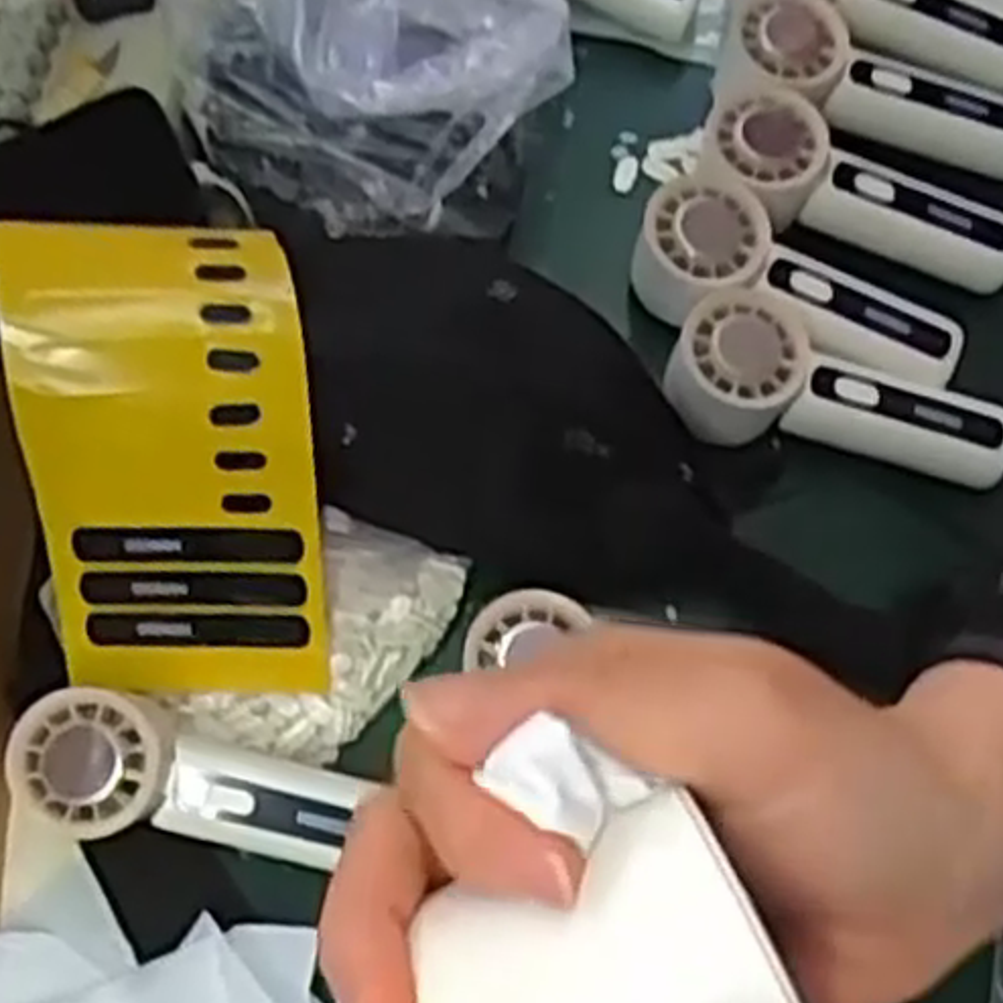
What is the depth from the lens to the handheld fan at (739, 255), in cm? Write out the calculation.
Edge pixels: (633, 253), (962, 334)
Real span parallel to the image plane ≈ 15.9 cm
Span in the image = √((962 − 633)² + (334 − 253)²) = 339 px
Focal length ≈ 1390 px
Distance from the camera = focal length × real span ÷ span in the image = 1390 × 15.9 ÷ 339 = 65.2 cm
